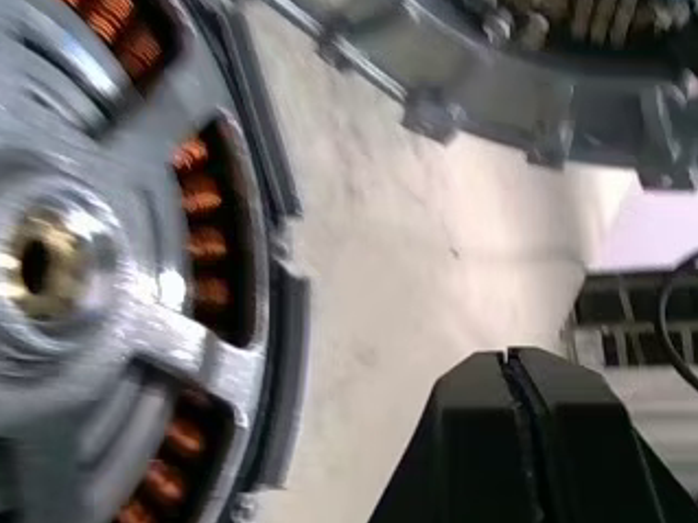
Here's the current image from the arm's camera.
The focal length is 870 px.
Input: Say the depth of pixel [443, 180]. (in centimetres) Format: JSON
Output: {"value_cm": 23.6}
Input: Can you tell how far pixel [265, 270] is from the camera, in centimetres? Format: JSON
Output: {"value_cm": 14.0}
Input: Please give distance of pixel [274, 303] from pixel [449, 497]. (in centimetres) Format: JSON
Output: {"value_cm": 8.3}
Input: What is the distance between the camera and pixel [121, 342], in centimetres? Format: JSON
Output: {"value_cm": 11.8}
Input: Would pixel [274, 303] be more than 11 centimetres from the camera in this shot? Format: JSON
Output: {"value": true}
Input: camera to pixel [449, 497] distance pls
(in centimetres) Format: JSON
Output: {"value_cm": 6.5}
